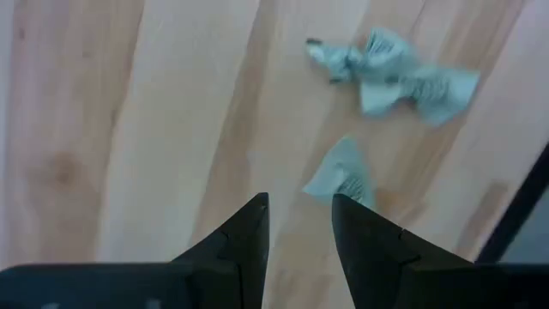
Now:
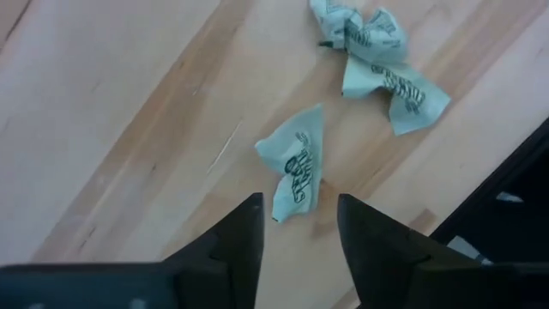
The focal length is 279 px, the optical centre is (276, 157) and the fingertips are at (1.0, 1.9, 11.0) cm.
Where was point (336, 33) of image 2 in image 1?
[341, 71]
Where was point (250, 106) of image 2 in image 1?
[288, 156]
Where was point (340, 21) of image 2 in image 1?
[340, 62]
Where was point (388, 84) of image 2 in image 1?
[406, 91]
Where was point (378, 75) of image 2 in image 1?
[394, 87]
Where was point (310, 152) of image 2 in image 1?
[354, 174]
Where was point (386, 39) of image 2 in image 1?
[388, 57]
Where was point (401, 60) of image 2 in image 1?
[412, 63]
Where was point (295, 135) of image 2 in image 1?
[335, 167]
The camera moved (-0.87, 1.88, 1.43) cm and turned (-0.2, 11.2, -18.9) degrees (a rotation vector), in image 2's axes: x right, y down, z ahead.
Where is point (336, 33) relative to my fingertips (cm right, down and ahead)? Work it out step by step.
In image 1: (341, 71)
Lens distortion: small
Corrected for the turn = (341, 71) rotated by (0.2, -11.2, 18.9) degrees = (310, 89)
Disparity in y = 89 - 33 = 56 px
Pixels from centre = 89 - 157 = -68 px
Depth = (focal length * move down - pixels from centre * move ahead) / disparity = (279 * 1.88 - (-68) * 1.43) / 56 = (524.52 - (-97.24)) / 56 = 621.76 / 56 = 11.1 cm
Right of the camera = (x - centre x) * depth / focal length = (336 - 276) * 11.1 / 279 = 2.4 cm
Down from the camera = (y - centre y) * depth / focal length = (33 - 157) * 11.1 / 279 = -4.9 cm
From the fingertips = (right, down, depth) - fingertips = (2.4, -4.9, 11.1) - (1.0, 1.9, 11.0) = (1.4, -6.8, 0.1) cm
Is that point where the fingertips would close? no
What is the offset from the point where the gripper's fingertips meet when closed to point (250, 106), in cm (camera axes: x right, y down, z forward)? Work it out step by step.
In image 1: (288, 156)
Lens distortion: small
Corrected for the turn = (288, 156) rotated by (0.2, -11.2, 18.9) degrees = (234, 150)
Disparity in y = 150 - 106 = 44 px
Pixels from centre = 150 - 157 = -7 px
Depth = (focal length * move down - pixels from centre * move ahead) / disparity = (279 * 1.88 - (-7) * 1.43) / 44 = (524.52 - (-10.01)) / 44 = 534.53 / 44 = 12.1 cm
Right of the camera = (x - centre x) * depth / focal length = (250 - 276) * 12.1 / 279 = -1.1 cm
Down from the camera = (y - centre y) * depth / focal length = (106 - 157) * 12.1 / 279 = -2.2 cm
From the fingertips = (right, down, depth) - fingertips = (-1.1, -2.2, 12.1) - (1.0, 1.9, 11.0) = (-2.1, -4.1, 1.1) cm
Is that point where the fingertips would close? no
